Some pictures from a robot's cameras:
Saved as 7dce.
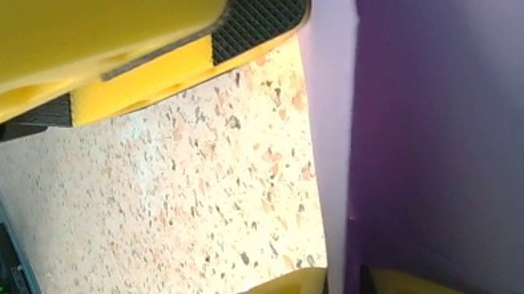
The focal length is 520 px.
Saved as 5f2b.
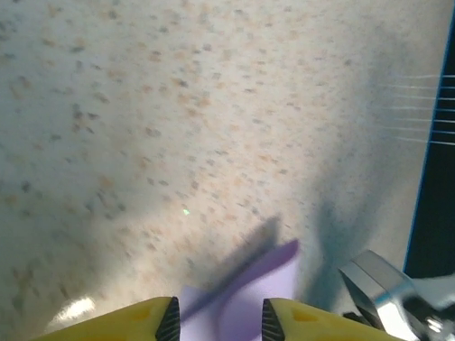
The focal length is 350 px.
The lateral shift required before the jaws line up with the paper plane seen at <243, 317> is 0.01 meters right.
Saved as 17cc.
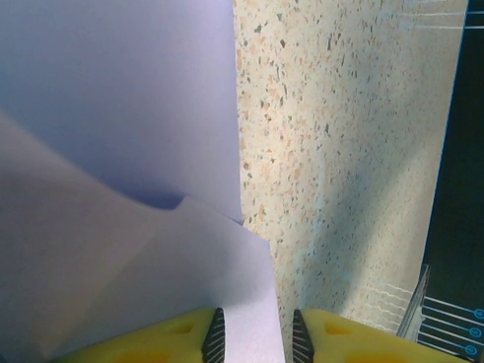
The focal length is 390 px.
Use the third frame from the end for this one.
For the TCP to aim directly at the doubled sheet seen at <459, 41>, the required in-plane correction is 0.02 meters right and 0.05 meters up.
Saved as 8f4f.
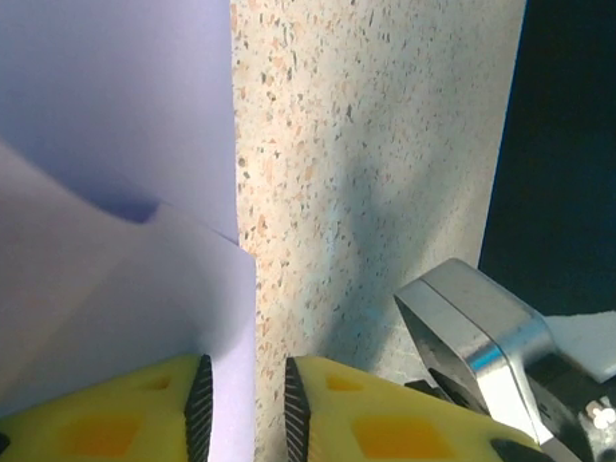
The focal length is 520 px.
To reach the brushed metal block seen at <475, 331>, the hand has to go right.
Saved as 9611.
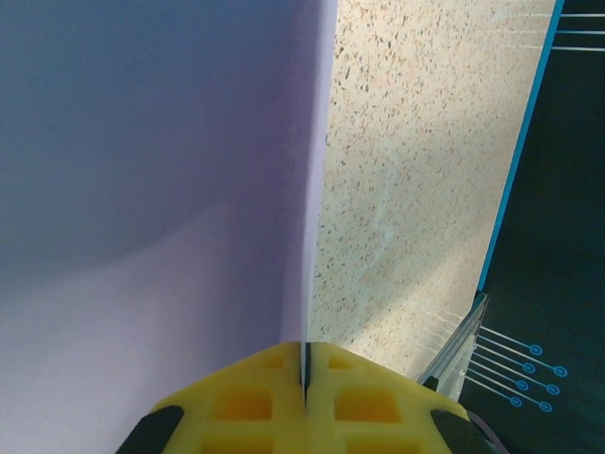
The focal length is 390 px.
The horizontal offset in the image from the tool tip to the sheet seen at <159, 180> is 0.04 meters left.
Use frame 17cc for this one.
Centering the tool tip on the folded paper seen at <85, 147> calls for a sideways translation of 0.03 meters left.
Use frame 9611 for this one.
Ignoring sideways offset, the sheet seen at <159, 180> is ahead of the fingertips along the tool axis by 0.03 meters.
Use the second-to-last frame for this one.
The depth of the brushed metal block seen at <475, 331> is 0.13 meters.
